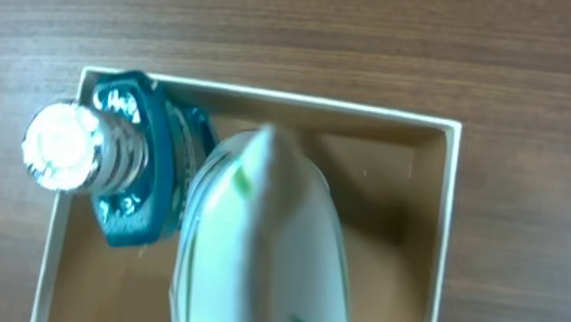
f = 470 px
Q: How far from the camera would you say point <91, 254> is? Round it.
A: About 0.26 m.
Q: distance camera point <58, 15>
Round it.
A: I'd estimate 0.34 m.
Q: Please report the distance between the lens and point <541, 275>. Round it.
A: Somewhere near 0.30 m.
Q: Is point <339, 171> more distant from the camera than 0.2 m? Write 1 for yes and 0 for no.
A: 1
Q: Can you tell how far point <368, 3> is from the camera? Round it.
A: Somewhere near 0.33 m.
